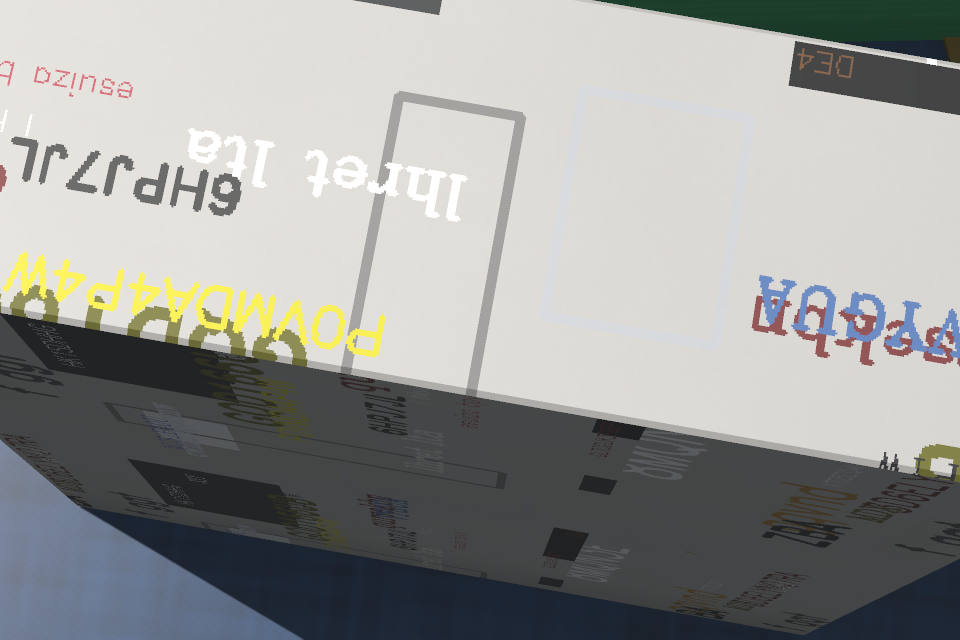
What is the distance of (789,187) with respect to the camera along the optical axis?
0.299m

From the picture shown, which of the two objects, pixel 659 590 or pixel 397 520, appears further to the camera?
pixel 659 590

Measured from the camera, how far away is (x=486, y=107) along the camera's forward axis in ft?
0.987

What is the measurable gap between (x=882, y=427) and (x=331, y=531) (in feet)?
0.660

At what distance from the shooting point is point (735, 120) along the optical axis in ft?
0.988

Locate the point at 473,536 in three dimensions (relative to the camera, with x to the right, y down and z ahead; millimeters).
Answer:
(-1, 43, 437)

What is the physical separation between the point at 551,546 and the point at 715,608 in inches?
2.73

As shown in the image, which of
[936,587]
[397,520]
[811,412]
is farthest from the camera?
[936,587]

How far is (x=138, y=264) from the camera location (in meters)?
0.295

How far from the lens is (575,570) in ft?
1.516

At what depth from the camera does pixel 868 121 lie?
11.87 inches

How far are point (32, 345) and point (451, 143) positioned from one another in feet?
0.224

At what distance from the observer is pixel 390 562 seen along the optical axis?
1.671 ft

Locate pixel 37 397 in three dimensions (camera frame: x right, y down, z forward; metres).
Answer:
(-0.073, 0.013, 0.360)

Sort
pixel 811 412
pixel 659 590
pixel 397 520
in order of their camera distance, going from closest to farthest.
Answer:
pixel 811 412 → pixel 397 520 → pixel 659 590

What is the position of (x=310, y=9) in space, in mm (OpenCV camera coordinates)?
(-24, -43, 304)

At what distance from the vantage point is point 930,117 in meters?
0.302

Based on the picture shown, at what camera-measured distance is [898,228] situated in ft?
0.978

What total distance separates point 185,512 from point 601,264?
212 mm

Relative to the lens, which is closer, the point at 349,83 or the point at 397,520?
the point at 349,83

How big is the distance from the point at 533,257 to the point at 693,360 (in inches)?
1.01

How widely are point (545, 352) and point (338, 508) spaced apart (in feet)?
0.481

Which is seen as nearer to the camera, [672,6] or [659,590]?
[659,590]
